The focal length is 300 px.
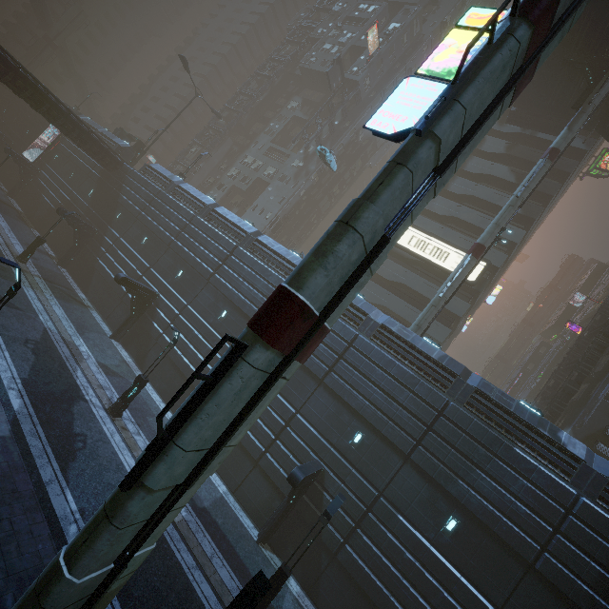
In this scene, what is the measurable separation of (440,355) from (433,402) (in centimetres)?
286

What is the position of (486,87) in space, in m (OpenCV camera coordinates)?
(3.97, -4.73, 6.63)

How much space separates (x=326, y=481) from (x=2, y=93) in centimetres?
7926

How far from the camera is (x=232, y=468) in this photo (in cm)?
1820

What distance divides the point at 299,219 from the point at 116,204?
2566 centimetres

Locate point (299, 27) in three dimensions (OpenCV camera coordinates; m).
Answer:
(-0.91, -48.11, 52.81)

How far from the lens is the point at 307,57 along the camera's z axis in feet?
157

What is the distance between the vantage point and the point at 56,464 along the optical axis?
1156cm

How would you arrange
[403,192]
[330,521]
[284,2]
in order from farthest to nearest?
[284,2] → [330,521] → [403,192]

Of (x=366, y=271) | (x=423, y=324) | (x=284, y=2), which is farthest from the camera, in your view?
(x=284, y=2)

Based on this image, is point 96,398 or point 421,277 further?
point 421,277

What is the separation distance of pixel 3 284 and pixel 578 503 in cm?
3331

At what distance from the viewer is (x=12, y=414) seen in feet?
39.7

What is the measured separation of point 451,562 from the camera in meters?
13.9

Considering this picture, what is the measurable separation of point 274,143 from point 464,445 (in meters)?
49.2

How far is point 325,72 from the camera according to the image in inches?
1788

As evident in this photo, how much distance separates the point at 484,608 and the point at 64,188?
1934 inches

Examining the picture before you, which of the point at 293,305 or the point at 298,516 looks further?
the point at 298,516

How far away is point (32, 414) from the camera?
12758mm

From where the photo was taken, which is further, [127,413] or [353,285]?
[127,413]

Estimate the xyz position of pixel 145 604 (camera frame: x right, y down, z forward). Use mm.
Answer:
(-5026, 9467, 9602)

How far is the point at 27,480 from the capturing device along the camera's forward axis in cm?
1033

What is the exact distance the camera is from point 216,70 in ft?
207
